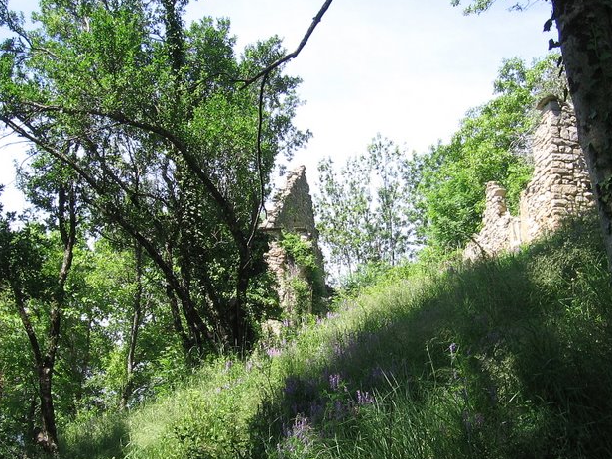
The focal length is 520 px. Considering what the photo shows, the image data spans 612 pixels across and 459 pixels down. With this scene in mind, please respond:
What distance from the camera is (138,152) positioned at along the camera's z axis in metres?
11.8

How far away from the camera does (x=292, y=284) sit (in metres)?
13.0

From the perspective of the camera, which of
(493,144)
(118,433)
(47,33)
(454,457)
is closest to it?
(454,457)

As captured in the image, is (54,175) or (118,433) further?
(54,175)

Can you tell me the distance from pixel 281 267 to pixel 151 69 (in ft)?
19.8

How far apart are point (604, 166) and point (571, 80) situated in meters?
0.45

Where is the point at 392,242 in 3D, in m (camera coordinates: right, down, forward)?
(4.72, 0.72, 28.56)

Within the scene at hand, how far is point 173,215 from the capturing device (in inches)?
471

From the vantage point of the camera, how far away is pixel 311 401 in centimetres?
499

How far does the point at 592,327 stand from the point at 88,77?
382 inches

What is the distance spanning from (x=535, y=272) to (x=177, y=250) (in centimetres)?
854

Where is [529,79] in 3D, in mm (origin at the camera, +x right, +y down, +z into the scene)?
(11606, -7770, 27335)

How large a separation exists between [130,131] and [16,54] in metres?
3.78

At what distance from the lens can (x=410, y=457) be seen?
10.2 feet

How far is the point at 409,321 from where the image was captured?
5.76 meters

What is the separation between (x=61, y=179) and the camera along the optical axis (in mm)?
11193

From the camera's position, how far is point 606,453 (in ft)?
8.73

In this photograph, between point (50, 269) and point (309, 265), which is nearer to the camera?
point (50, 269)

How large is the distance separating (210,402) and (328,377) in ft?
6.83

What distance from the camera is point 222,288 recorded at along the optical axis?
1184 cm

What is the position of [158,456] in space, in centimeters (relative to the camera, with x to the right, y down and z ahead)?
(-173, 266, 609)

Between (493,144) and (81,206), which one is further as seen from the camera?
(493,144)

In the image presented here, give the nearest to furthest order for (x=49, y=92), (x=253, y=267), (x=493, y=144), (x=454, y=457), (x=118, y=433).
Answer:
(x=454, y=457) < (x=118, y=433) < (x=49, y=92) < (x=253, y=267) < (x=493, y=144)
